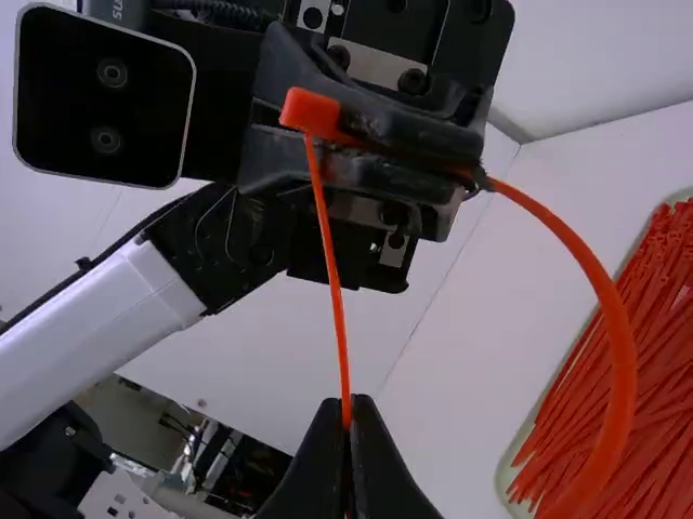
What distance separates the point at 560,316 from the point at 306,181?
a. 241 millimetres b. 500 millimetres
b
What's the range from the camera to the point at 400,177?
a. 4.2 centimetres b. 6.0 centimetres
b
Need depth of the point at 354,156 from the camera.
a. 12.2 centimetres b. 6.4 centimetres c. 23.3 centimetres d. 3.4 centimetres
b
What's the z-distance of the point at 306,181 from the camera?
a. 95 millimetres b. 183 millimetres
a
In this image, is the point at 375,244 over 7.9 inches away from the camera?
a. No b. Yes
a
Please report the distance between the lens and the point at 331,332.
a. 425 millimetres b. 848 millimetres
b
